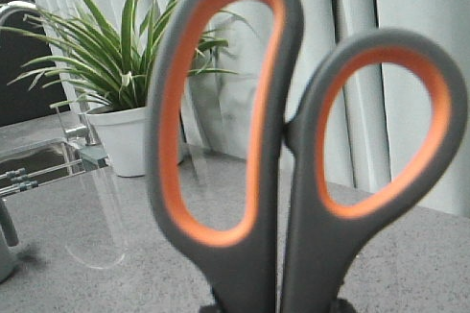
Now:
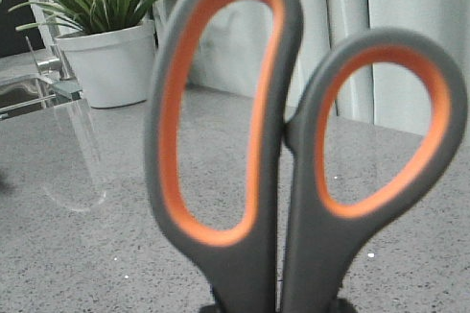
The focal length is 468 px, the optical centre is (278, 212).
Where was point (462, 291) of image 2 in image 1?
out of view
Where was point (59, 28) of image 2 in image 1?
[89, 104]
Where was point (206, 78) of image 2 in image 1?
[227, 147]
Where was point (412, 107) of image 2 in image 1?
hidden
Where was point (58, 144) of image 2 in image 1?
[86, 215]
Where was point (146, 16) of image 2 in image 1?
hidden
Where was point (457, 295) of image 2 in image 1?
out of view
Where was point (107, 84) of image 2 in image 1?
[134, 155]
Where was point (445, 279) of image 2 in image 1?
out of view
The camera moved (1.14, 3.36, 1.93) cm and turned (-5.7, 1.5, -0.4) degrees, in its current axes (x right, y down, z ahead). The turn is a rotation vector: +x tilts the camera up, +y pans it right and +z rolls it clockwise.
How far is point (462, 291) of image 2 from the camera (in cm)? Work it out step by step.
Match in image 1: out of view, so can't triangulate
Depth by eye ≈ 30.0 cm
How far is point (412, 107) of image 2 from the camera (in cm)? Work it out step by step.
Match in image 1: hidden, so can't triangulate
Depth by eye ≈ 55.7 cm
